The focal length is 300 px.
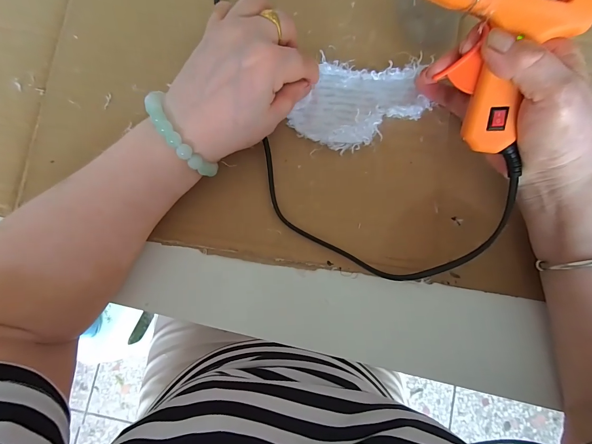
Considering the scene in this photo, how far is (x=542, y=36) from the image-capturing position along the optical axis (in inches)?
7.57

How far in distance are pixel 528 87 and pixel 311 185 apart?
15.1 cm

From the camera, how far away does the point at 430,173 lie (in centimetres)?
26.6

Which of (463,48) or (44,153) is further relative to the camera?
(44,153)

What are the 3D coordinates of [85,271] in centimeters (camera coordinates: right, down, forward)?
(-13.3, 3.1, 18.4)

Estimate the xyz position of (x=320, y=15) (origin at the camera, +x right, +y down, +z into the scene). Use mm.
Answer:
(21, -188, 280)

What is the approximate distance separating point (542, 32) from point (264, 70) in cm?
17.1

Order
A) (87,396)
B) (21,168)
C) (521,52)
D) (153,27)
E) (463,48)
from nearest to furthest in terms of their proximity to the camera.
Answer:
(521,52) < (463,48) < (21,168) < (153,27) < (87,396)

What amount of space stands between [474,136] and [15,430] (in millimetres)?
324

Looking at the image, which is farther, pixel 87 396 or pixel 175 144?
pixel 87 396

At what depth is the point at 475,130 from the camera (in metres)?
0.22

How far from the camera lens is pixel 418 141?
26.7 centimetres

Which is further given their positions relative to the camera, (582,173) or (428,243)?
(428,243)

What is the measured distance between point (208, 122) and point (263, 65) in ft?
0.16

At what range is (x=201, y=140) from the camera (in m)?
0.20

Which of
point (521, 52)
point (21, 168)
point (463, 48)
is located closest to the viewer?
point (521, 52)

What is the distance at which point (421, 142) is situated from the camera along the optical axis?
26.7cm

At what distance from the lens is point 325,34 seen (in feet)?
0.91

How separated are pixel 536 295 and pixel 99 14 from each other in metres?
0.44

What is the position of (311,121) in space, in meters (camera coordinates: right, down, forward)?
(0.013, -0.085, 0.257)

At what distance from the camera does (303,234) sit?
0.25 metres

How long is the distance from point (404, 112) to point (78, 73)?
27.9 cm

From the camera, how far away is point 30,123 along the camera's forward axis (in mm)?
242
